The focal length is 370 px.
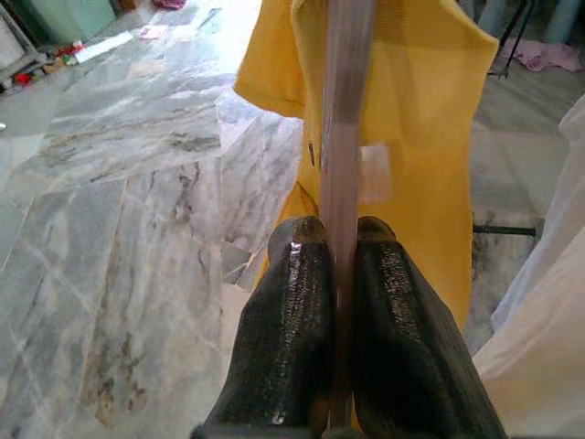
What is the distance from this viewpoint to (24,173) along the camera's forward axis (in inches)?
48.83

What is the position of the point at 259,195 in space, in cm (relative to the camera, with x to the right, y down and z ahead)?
(-9.7, -6.0, 108.9)

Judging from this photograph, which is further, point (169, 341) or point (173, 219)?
point (173, 219)

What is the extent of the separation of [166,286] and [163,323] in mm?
96

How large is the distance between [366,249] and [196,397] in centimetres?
81.8

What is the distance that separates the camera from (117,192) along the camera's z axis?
1.146 m

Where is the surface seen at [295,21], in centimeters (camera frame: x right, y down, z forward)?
(0.1, -5.0, 9.4)

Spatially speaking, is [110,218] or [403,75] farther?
[110,218]

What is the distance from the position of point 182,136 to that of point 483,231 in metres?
0.983

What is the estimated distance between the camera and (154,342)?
84.8 centimetres

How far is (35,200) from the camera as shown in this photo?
1.157m

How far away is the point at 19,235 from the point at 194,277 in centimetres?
57.2

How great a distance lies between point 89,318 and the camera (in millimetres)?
897

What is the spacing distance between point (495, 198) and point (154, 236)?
93.2 centimetres

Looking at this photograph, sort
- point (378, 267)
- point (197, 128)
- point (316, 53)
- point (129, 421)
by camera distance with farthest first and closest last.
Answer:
point (197, 128)
point (129, 421)
point (316, 53)
point (378, 267)

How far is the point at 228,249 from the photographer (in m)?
0.985

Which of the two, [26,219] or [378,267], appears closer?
[378,267]

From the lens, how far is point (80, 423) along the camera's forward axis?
2.495 ft

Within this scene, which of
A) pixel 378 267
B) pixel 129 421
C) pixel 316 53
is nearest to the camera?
pixel 378 267

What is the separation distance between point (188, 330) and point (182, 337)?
0.021 m

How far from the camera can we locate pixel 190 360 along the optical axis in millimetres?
817

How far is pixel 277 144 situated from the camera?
1.213m

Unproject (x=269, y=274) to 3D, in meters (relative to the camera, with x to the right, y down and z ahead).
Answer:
(-0.004, 0.011, 0.068)
